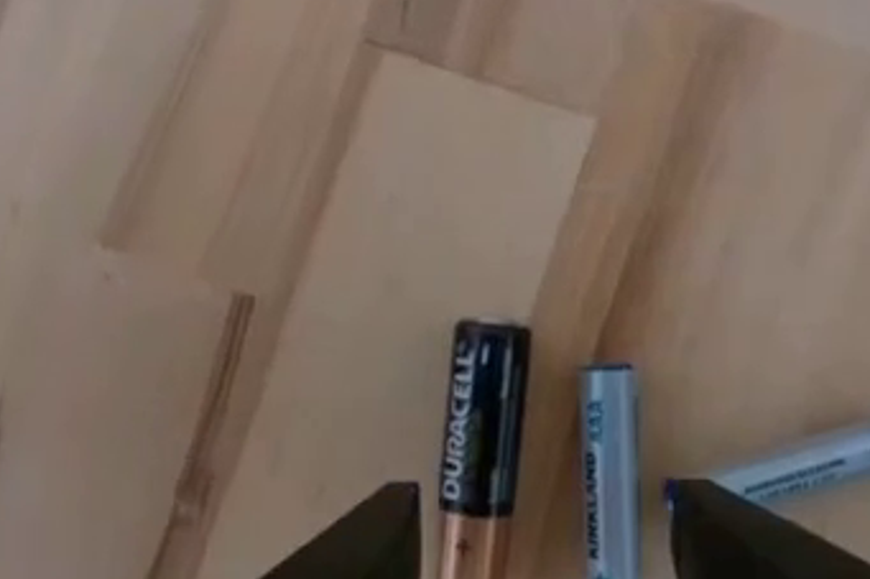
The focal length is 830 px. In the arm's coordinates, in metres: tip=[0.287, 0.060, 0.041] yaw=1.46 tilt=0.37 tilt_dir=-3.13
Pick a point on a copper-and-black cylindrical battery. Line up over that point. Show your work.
Copper-and-black cylindrical battery: at (491, 358)
Going straight down, the gripper lands at: (532, 483)
Offset right in the image ≈ -0.008 m
Offset up in the image ≈ 0.023 m
Image right, in the arm's axes = (cos(yaw), sin(yaw)) = (cos(1.46), sin(1.46)) = (0.111, 0.994)
Image up, in the arm's axes = (-sin(yaw), cos(yaw)) = (-0.994, 0.111)
Move = offset right * image right + offset up * image up = -0.008 * (0.111, 0.994) + 0.023 * (-0.994, 0.111) = (-0.024, -0.005) m
New position = tip + move = (0.287, 0.060) + (-0.024, -0.005) = (0.263, 0.055) m
Distance to move = sqrt((-0.024)^2 + (-0.005)^2) = 0.025 m
Lined up before the move (within 0.02 m)? 0.025 >= 0.02, so no
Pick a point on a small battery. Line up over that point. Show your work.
Small battery: at (608, 391)
Going straight down, the gripper lands at: (532, 483)
Offset right in the image ≈ 0.012 m
Offset up in the image ≈ 0.017 m
Image right, in the arm's axes = (cos(yaw), sin(yaw)) = (cos(1.46), sin(1.46)) = (0.111, 0.994)
Image up, in the arm's axes = (-sin(yaw), cos(yaw)) = (-0.994, 0.111)
Move = offset right * image right + offset up * image up = 0.012 * (0.111, 0.994) + 0.017 * (-0.994, 0.111) = (-0.016, 0.014) m
New position = tip + move = (0.287, 0.060) + (-0.016, 0.014) = (0.271, 0.074) m
Distance to move = sqrt((-0.016)^2 + 0.014^2) = 0.021 m
Lined up before the move (within 0.02 m)? 0.021 >= 0.02, so no
